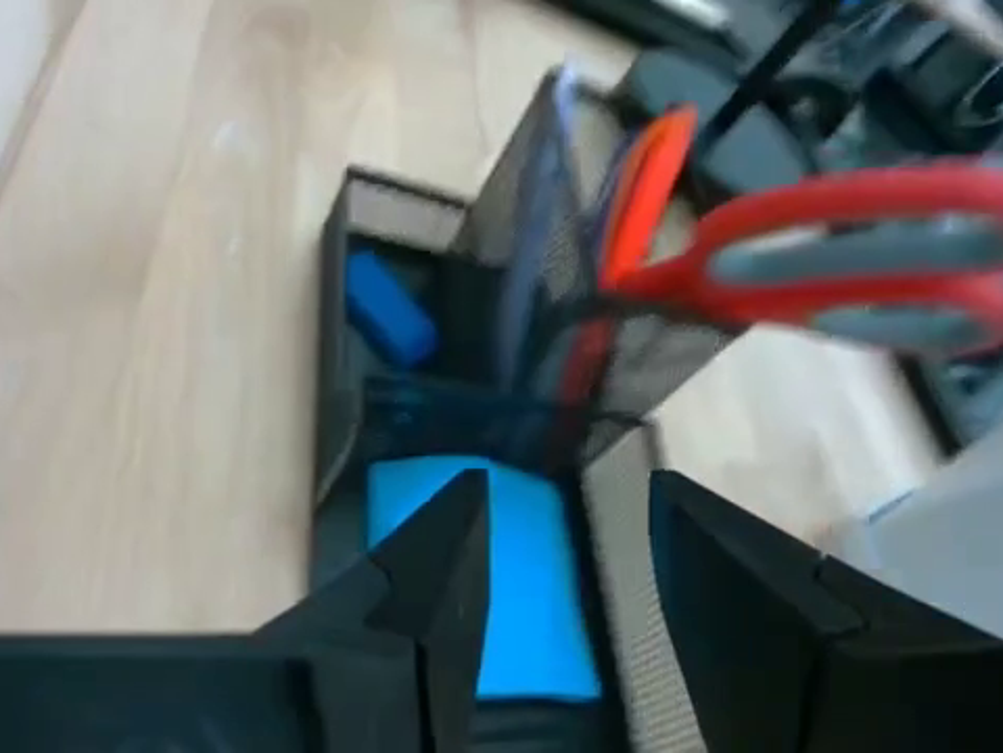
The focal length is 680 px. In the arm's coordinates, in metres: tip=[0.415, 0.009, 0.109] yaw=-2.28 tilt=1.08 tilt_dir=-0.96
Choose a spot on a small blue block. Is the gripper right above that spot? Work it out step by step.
Small blue block: at (385, 304)
Going straight down, the gripper lands at: (361, 676)
Error right in the image ≈ -0.012 m (measured parallel to the ground, though from here the point appears right of the landing spot)
Error up in the image ≈ 0.129 m
Image right, in the arm's axes = (cos(yaw), sin(yaw)) = (cos(-2.28), sin(-2.28)) = (-0.651, -0.759)
Image up, in the arm's axes = (-sin(yaw), cos(yaw)) = (0.759, -0.651)
Move = error right × image right + error up × image up = -0.012 × (-0.651, -0.759) + 0.129 × (0.759, -0.651) = (0.106, -0.075) m
New position = tip + move = (0.415, 0.009) + (0.106, -0.075) = (0.521, -0.066) m
Distance to move = √(0.106² + (-0.075)²) = 0.130 m
Lined up (within 0.02 m)? 0.130 ≥ 0.02, so no
